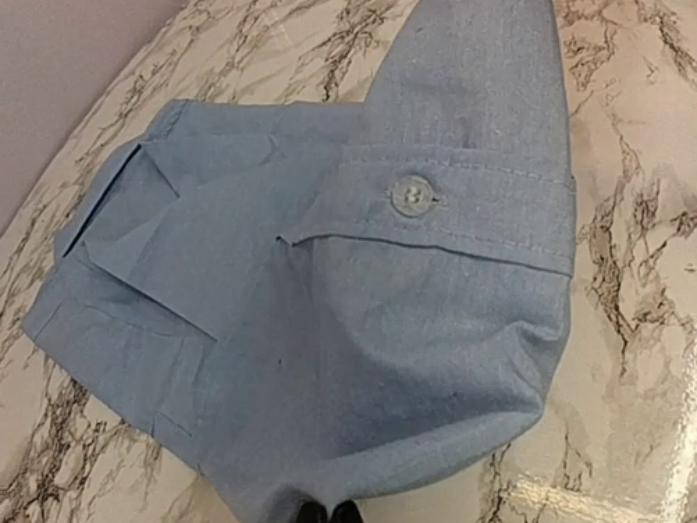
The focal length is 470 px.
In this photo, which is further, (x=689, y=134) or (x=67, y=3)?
(x=67, y=3)

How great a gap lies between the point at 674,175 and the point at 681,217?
3.2cm

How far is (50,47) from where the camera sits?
483mm

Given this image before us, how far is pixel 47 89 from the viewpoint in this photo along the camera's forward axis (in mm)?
498

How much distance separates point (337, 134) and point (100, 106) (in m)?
0.403

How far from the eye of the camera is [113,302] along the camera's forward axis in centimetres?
32.9

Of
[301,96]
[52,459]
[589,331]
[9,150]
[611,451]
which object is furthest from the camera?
[9,150]

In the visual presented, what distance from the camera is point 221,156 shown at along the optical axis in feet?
1.181

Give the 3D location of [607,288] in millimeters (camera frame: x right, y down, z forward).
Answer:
(138, 13, 224)

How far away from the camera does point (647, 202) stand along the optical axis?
0.239 m

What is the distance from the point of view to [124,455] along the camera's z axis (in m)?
0.268

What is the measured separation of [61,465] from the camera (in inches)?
10.98

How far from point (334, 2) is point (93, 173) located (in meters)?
0.326

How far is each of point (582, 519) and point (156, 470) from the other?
241mm

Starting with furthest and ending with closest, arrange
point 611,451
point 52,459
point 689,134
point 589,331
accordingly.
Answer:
point 52,459, point 689,134, point 589,331, point 611,451

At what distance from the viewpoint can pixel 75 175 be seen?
1.543 ft

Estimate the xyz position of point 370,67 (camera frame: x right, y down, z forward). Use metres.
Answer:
(0.020, -0.166, 0.380)

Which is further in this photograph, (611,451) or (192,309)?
(192,309)

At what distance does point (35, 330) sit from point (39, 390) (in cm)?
6.1

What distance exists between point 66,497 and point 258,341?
0.629 ft

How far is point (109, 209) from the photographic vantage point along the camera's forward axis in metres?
0.393

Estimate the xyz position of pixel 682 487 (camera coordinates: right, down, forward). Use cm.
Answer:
(15.6, 10.2, 16.2)

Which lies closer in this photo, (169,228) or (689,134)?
(689,134)
